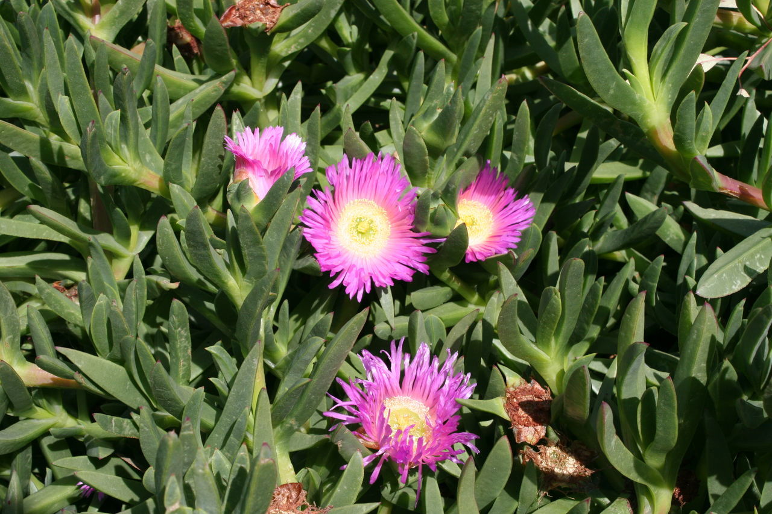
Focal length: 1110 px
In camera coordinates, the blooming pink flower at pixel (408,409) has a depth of 42.1 cm.
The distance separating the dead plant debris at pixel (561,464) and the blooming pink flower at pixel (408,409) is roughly 6.4 cm.
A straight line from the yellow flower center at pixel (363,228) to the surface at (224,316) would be 7.2 cm long.
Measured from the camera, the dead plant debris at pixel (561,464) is 38.9 cm away.
